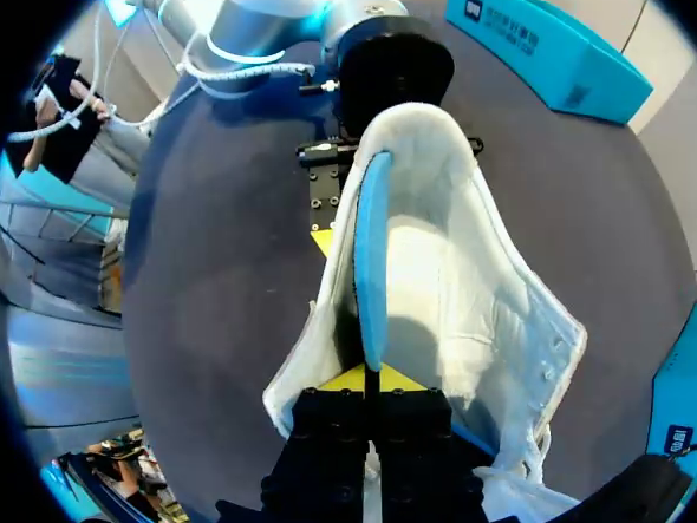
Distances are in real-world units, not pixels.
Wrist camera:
The segment joining point (323, 124) and point (180, 155) has a length of 0.217 metres.
Depth-wise, of point (575, 282) and point (483, 128), the nearer is point (575, 282).
Looking through the camera, point (262, 268) is about 0.203 metres away.
When point (180, 155) and point (585, 247) are compared by distance to the camera, the closer is point (585, 247).
Along the camera's viewing axis, point (323, 124) is 0.241 metres out.
From where the picture was taken, point (268, 209) is about 0.218 metres away.
